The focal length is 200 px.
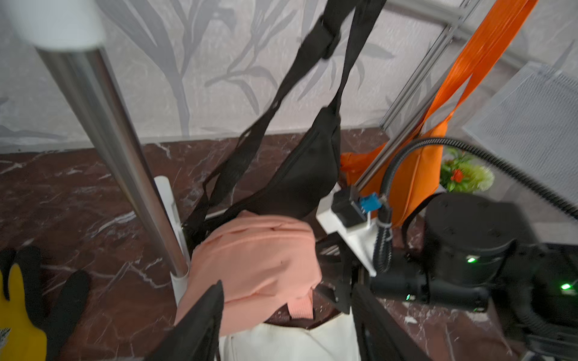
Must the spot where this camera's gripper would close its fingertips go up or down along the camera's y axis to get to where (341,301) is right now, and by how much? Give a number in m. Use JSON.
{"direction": "down", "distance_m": 0.088}

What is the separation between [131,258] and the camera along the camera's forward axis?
0.352 m

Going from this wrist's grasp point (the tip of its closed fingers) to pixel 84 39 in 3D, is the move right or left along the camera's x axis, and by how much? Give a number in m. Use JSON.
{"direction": "left", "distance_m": 0.080}

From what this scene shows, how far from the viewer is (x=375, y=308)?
0.076 m

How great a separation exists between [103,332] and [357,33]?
472mm

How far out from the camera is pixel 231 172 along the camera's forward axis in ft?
0.806

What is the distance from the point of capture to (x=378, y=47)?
0.626 metres

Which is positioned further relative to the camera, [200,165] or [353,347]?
[200,165]

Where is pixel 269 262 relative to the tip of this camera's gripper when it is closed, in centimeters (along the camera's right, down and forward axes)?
(-2.1, 3.6, 12.9)

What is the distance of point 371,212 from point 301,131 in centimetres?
52.4

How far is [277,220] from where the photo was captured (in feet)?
0.918

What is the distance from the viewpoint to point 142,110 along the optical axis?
0.483m

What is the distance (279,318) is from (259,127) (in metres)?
0.319

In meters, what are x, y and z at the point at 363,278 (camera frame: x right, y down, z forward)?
(0.084, 0.103, 0.226)

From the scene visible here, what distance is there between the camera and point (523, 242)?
0.146 m

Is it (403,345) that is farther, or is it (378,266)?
(378,266)

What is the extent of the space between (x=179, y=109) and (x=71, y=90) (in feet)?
1.585

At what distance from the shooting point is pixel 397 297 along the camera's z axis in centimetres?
22.3

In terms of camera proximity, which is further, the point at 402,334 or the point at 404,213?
the point at 404,213

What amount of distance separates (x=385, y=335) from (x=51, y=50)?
15.2cm

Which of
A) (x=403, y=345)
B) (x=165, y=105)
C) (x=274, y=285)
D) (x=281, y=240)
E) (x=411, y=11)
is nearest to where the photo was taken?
(x=403, y=345)

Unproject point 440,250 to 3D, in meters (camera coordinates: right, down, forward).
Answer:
(0.129, 0.056, 0.171)

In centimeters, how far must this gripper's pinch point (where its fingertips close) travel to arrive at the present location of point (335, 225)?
12.8

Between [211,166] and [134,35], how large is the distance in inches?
10.88

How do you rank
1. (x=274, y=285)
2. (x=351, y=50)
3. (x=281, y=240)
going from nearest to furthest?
(x=351, y=50) < (x=274, y=285) < (x=281, y=240)

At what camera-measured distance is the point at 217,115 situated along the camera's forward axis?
0.573 metres

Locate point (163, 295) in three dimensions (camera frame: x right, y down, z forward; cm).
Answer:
(-20.5, 18.0, 33.3)
